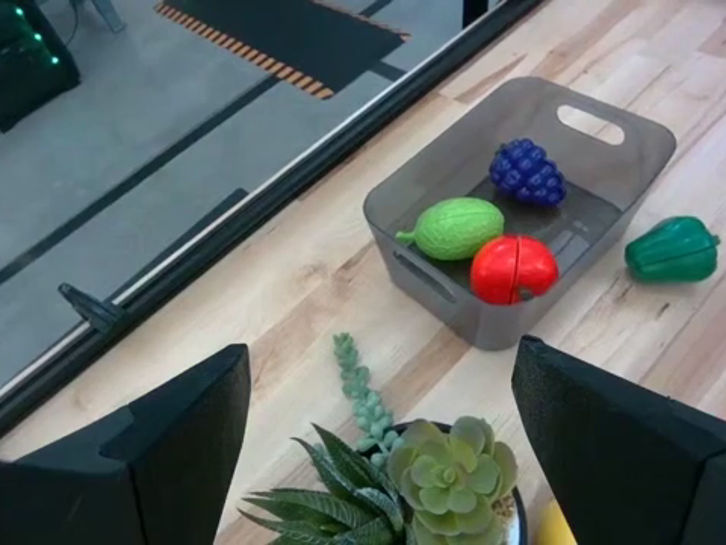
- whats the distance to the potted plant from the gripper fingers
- It's 6.5 inches.
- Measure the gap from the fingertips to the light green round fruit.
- The gap is 11.1 inches.
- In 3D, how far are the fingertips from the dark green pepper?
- It measures 12.6 inches.
